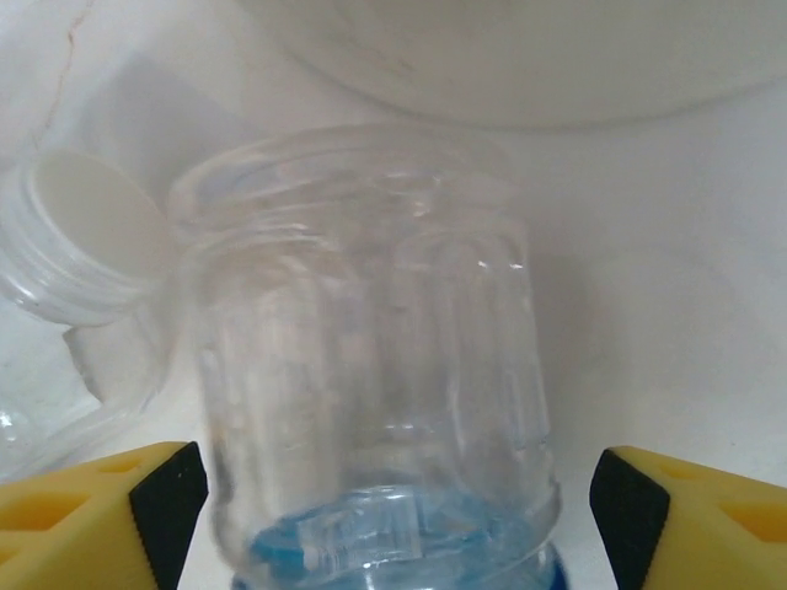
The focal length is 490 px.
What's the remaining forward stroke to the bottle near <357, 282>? around 4.1 cm
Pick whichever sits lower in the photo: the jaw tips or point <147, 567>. point <147, 567>
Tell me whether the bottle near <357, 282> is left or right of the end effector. left
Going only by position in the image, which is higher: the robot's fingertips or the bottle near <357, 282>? the bottle near <357, 282>
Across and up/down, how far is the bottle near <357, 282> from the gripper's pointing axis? left by 1.0 cm / up by 2.0 cm
